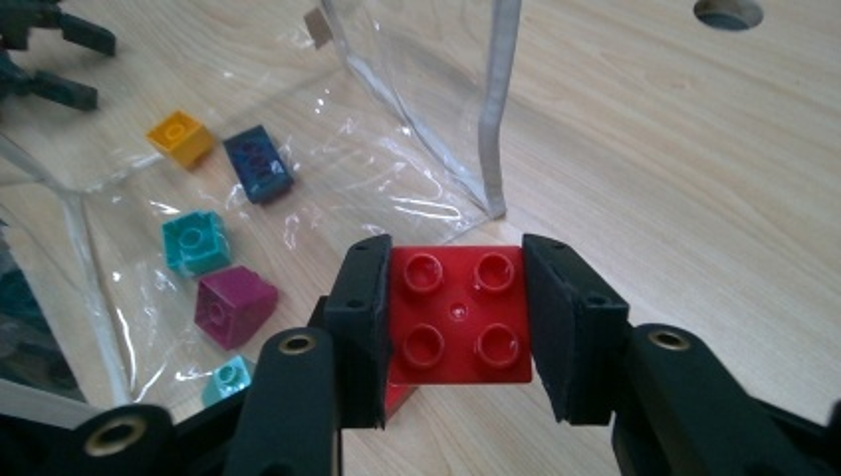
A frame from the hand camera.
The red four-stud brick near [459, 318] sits 3.9in from the camera.
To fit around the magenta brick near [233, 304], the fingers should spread 1.6in.
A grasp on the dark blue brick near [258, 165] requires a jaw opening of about 1.2in.
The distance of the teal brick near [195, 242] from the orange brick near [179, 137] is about 3.5in.
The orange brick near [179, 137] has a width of 1.5in.
